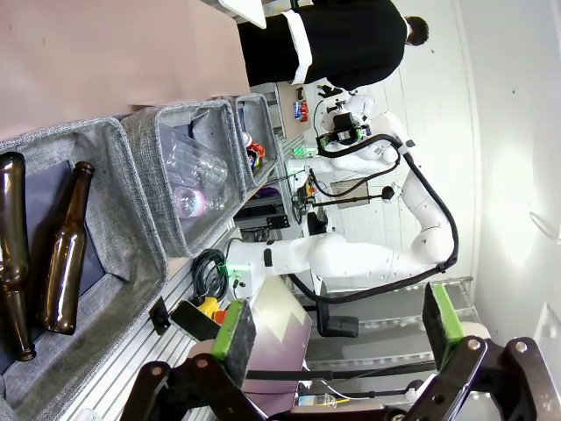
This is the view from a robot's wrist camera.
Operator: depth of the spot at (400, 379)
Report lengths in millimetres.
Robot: about 2387 millimetres
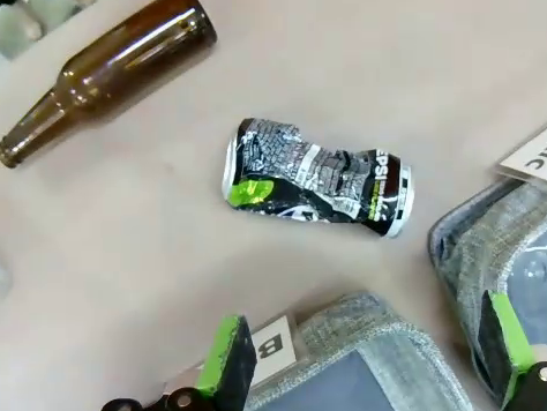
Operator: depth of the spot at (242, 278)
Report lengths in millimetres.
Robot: about 311 millimetres
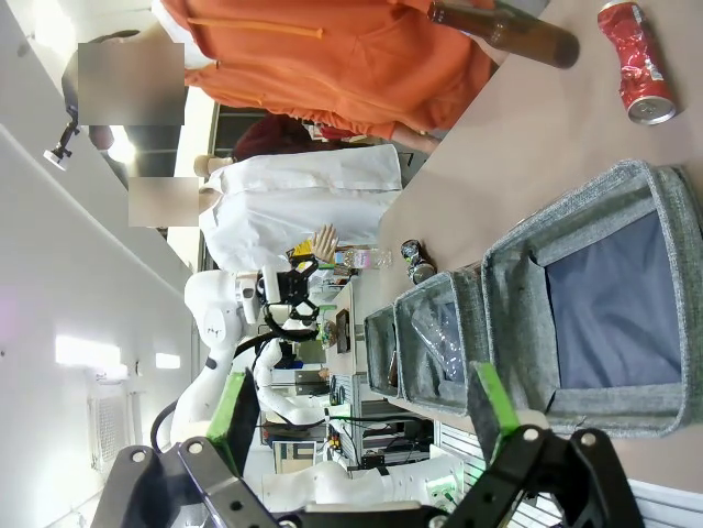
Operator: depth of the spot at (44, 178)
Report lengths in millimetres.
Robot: about 1946 millimetres
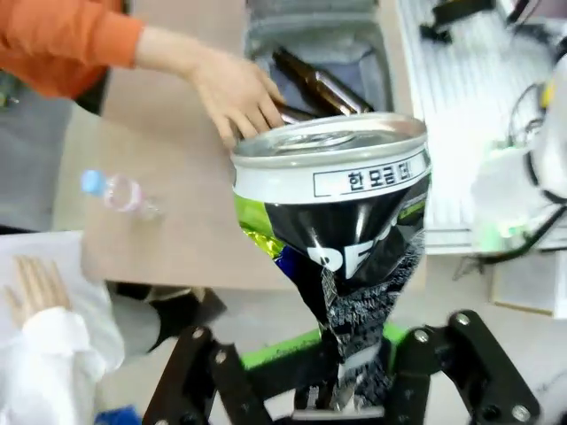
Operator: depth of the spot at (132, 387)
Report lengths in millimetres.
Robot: about 1318 millimetres
